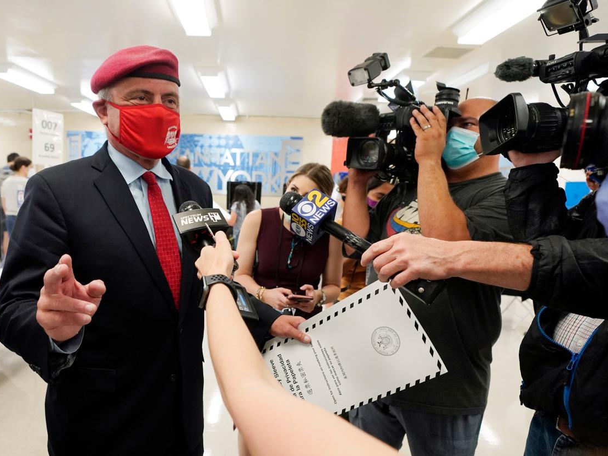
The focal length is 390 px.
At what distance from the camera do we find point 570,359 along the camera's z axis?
982 mm

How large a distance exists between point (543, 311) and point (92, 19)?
5469 millimetres

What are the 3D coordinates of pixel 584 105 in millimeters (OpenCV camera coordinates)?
(443, -194, 609)

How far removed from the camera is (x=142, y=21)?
466cm

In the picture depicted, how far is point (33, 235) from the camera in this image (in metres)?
0.96

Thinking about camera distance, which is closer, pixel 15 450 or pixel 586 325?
pixel 586 325

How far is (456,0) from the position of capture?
3.86 meters

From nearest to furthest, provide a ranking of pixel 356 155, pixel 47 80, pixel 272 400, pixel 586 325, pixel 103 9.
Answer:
pixel 272 400, pixel 586 325, pixel 356 155, pixel 103 9, pixel 47 80

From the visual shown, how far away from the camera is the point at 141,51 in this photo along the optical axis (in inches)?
44.3

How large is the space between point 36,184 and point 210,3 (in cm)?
383

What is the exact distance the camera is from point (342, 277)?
267 centimetres

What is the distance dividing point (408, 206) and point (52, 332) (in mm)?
1147

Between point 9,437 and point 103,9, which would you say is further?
point 103,9

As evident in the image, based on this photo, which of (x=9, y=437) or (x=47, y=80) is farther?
(x=47, y=80)

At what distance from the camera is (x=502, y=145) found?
89cm

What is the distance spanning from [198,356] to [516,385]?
3126 millimetres

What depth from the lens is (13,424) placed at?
2.51 metres

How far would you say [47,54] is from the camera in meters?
5.94

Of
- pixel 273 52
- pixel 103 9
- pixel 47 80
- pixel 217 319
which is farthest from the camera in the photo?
pixel 47 80

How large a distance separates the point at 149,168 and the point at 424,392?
1.10 m

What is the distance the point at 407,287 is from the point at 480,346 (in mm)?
491

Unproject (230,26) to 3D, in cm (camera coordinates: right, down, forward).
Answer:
(-89, -245, 475)

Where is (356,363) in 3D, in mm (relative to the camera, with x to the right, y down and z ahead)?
(131, 342, 979)
